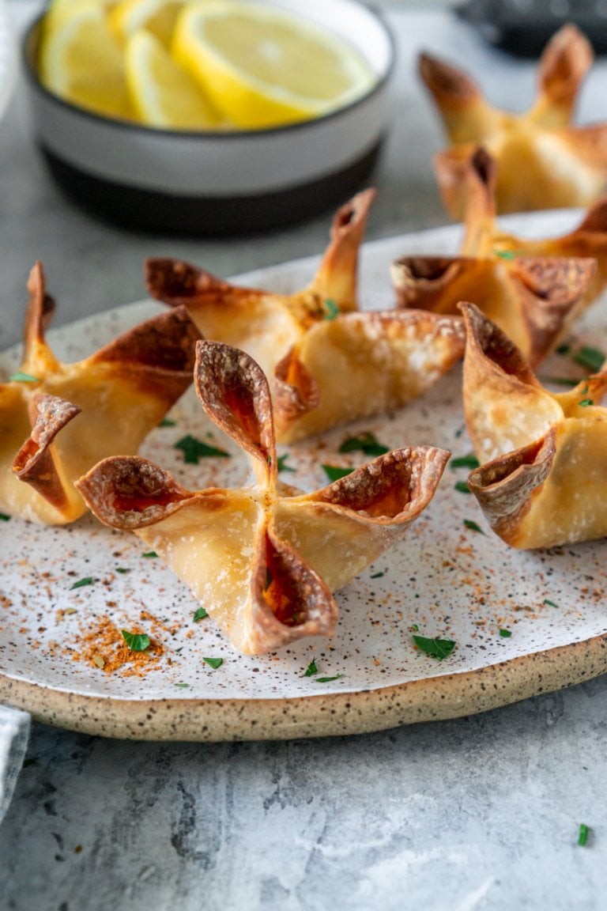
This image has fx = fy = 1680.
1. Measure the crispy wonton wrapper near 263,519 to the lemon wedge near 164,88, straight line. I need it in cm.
18.2 cm
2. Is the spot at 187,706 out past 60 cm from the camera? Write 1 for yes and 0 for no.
0
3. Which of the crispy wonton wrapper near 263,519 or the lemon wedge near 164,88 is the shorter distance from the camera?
The crispy wonton wrapper
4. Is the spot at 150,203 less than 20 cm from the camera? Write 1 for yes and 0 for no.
0
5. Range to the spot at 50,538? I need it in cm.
39.1 cm
